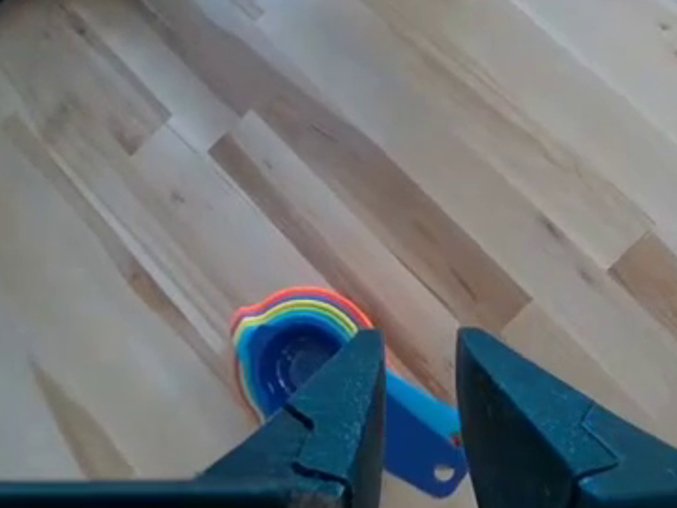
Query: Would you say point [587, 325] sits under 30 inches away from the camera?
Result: yes
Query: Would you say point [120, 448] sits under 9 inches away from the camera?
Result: no
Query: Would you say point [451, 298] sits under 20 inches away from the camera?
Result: yes
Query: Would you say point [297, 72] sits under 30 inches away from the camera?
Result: yes
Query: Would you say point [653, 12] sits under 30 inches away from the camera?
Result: yes
